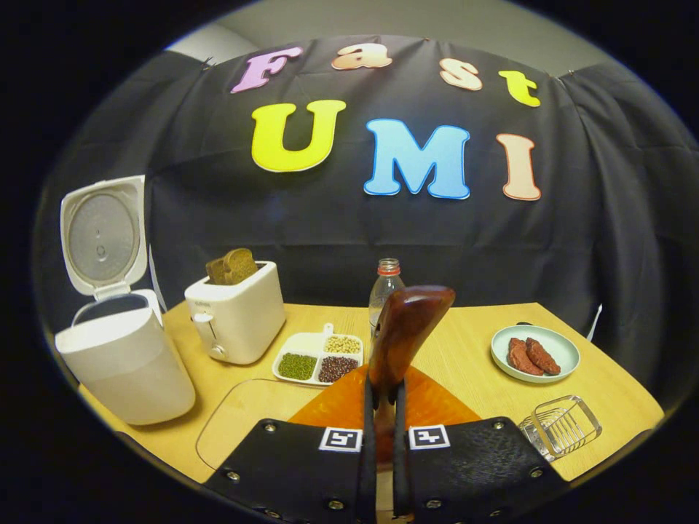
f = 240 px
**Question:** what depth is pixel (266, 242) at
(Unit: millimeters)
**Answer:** Estimated at 760 mm.

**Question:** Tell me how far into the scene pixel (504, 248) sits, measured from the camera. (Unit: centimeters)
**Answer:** Roughly 66.8 cm from the viewpoint.

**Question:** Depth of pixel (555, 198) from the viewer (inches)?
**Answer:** Roughly 23.4 in from the viewpoint.

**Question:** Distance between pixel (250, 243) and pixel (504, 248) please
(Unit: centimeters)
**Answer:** Straight line: 87.8 cm.

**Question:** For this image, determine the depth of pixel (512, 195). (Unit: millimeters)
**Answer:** Estimated at 632 mm.

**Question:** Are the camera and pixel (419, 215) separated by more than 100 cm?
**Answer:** nope

